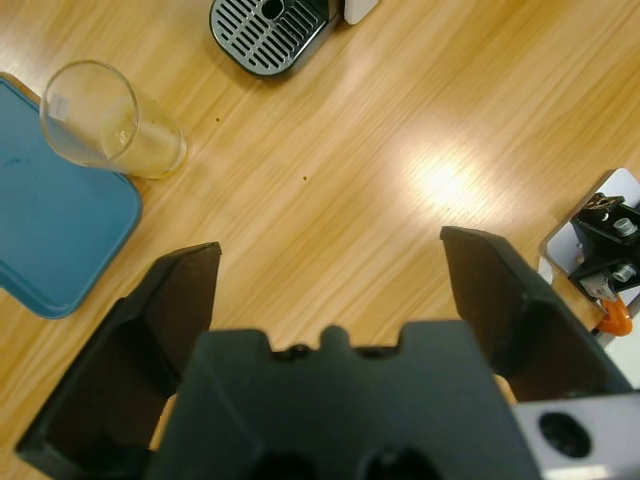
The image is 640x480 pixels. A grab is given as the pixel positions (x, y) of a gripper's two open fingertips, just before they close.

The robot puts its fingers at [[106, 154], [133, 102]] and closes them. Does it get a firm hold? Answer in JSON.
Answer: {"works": false, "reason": "too_narrow"}

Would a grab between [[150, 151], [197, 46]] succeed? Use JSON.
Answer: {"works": false, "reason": "finger_hits_object"}

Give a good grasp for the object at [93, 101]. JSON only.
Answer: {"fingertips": [[86, 175], [124, 63]]}

